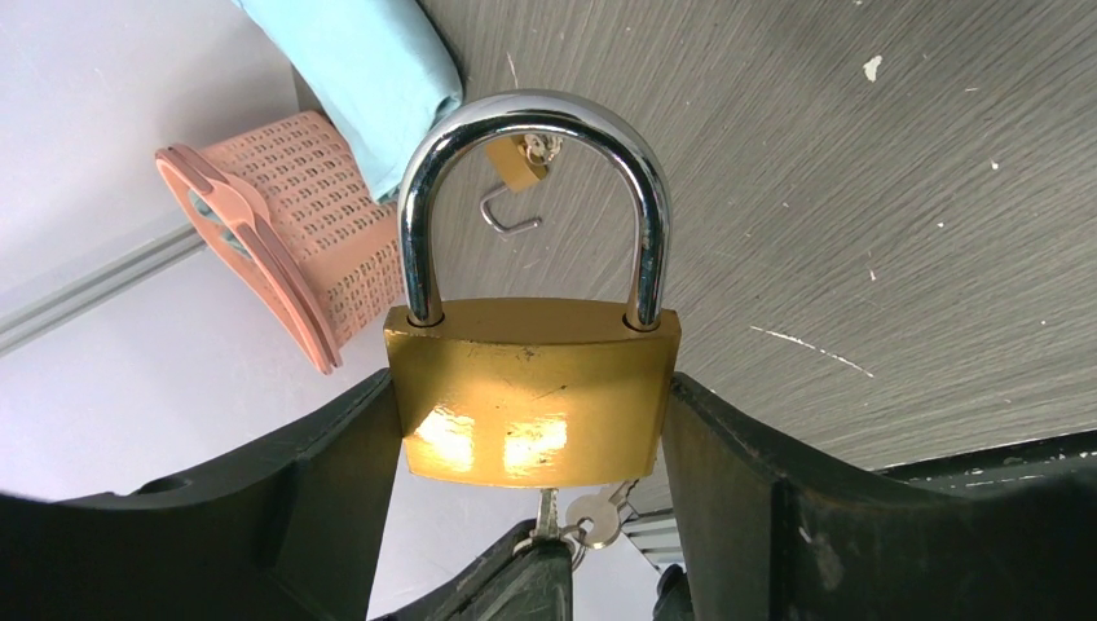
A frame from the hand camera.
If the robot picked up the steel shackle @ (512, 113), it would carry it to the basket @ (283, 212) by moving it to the left in the frame.
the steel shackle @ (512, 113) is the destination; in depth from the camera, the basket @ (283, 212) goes closer
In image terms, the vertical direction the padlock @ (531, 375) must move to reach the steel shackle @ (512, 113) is up.
